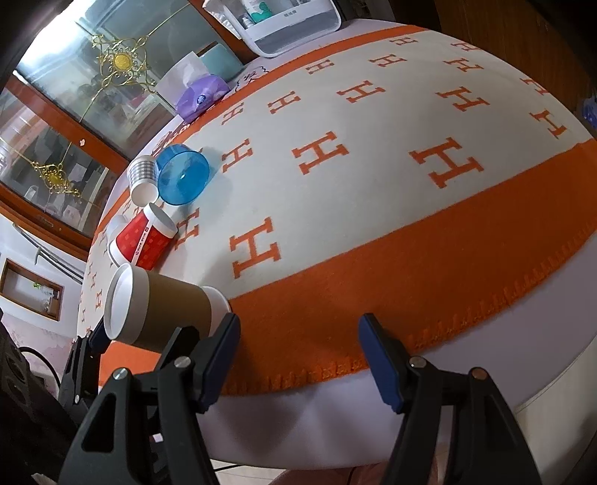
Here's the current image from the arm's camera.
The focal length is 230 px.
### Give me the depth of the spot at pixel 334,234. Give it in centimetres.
around 15.7 cm

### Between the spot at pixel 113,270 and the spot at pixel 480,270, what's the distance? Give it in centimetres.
around 53.0 cm

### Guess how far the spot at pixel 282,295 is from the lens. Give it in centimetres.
around 15.8 cm

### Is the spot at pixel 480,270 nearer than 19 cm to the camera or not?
yep

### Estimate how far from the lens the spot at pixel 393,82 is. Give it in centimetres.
around 19.5 cm

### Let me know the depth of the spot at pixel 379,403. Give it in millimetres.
around 105 mm

